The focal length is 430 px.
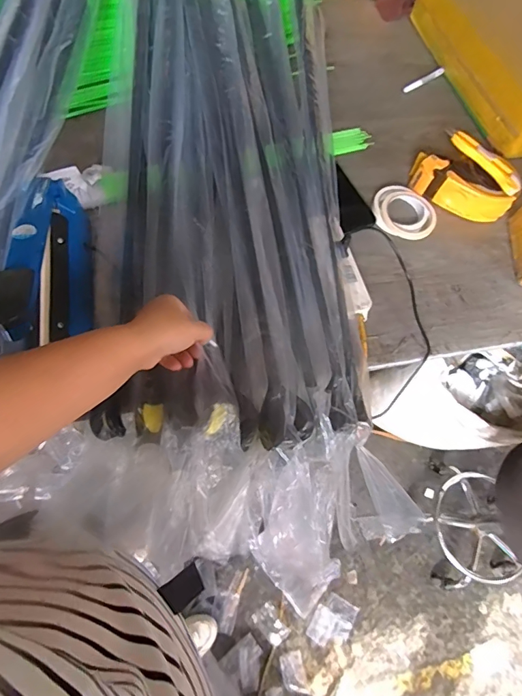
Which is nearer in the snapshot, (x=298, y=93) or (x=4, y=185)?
(x=4, y=185)

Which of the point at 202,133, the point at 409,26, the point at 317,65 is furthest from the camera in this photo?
the point at 409,26

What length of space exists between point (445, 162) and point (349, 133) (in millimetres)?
175

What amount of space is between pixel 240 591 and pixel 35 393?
1.034 metres

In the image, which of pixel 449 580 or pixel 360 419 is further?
pixel 449 580

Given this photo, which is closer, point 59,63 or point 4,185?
point 4,185

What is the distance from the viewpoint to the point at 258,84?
75.4 centimetres

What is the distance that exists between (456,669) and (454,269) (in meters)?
1.058

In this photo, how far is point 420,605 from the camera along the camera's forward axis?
3.869 feet

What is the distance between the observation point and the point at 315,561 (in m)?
1.178

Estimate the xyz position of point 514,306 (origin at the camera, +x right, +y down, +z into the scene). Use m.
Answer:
(0.400, -0.066, 0.683)

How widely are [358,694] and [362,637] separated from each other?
0.394 ft

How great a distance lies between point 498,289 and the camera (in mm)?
691

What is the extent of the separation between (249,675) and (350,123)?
49.55 inches

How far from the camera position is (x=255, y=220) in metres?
0.606

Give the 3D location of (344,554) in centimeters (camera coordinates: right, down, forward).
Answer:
(23.8, 58.7, 123.6)

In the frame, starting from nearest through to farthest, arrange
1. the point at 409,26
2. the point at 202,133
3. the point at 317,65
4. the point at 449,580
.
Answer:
1. the point at 202,133
2. the point at 317,65
3. the point at 409,26
4. the point at 449,580

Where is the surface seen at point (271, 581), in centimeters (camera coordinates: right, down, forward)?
(2.8, 62.7, 116.5)

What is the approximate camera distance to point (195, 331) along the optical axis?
450 mm

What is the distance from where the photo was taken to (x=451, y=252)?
0.706 metres

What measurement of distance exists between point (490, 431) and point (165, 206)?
34.52 inches

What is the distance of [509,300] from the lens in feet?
2.249

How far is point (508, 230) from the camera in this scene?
744 mm
